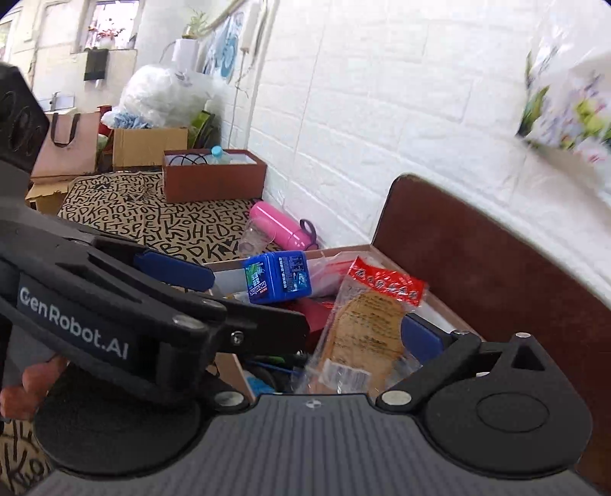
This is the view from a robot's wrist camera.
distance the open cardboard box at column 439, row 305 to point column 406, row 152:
22.1 centimetres.
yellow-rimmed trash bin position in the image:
No yellow-rimmed trash bin in view.
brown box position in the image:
column 214, row 176
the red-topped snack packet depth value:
26.9 centimetres.
